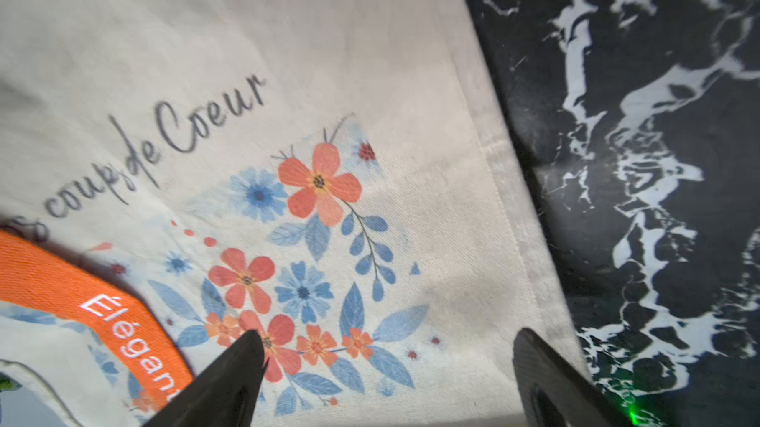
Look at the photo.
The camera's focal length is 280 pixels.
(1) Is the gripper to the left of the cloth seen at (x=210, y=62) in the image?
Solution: No
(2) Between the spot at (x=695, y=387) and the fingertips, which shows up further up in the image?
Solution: The fingertips are further up in the image.
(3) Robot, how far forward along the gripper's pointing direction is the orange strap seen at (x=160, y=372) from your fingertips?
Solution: Close to 5.5 cm.
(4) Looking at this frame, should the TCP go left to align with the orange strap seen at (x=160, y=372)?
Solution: Yes
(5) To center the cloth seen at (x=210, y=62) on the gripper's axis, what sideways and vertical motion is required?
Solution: You'd move 8.2 cm left and 7.7 cm up.
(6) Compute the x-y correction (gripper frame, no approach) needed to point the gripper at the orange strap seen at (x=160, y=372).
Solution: Shift 16.0 cm left and 10.8 cm down.
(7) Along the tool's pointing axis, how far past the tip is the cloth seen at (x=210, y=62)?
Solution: 7.2 cm in the pointing direction.
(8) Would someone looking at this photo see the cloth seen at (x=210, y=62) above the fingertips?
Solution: Yes.
